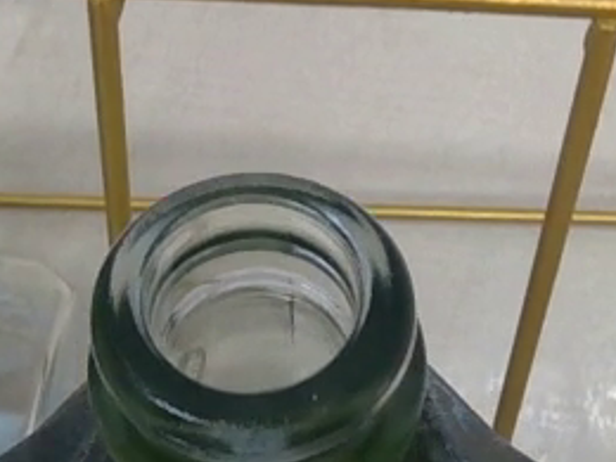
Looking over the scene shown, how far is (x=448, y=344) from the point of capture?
0.37 m

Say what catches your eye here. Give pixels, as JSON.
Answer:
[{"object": "wine bottle", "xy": [259, 361]}]

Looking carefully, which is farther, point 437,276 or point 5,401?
point 437,276

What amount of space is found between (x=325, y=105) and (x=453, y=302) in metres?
0.09

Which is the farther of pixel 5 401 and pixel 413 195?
pixel 413 195

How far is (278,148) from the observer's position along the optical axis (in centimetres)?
37.7

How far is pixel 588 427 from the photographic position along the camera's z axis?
364 mm

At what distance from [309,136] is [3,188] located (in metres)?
0.11

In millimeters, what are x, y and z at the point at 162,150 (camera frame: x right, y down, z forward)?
(-53, -29, 376)

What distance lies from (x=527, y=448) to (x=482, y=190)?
0.306 ft

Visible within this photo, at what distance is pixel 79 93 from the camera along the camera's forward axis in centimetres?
37.9

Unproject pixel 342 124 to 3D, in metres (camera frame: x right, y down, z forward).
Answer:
(0.012, -0.039, 0.378)

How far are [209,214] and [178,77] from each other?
274 millimetres

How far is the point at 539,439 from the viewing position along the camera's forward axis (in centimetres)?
36.3

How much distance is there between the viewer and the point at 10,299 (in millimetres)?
203

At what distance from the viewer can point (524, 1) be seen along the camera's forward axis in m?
0.17

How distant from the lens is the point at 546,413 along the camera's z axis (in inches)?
14.36
